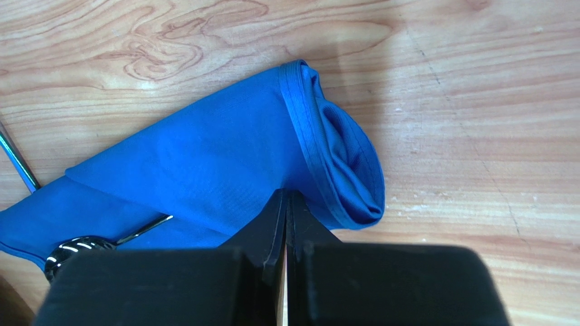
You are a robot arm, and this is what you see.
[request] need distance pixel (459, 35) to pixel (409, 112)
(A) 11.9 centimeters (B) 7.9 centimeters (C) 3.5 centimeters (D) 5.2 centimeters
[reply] (C)
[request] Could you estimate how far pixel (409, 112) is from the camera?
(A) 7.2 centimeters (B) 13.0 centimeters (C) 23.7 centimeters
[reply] (B)
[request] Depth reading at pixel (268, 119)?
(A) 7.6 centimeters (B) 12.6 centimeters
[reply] (B)
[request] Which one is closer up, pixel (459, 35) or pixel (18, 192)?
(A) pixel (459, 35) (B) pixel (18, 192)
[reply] (A)
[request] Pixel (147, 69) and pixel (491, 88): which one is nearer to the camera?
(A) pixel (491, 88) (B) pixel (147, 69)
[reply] (A)
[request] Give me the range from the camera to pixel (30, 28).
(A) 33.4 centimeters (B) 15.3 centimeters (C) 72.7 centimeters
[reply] (B)
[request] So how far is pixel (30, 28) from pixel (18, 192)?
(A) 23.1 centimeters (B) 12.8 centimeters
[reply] (B)
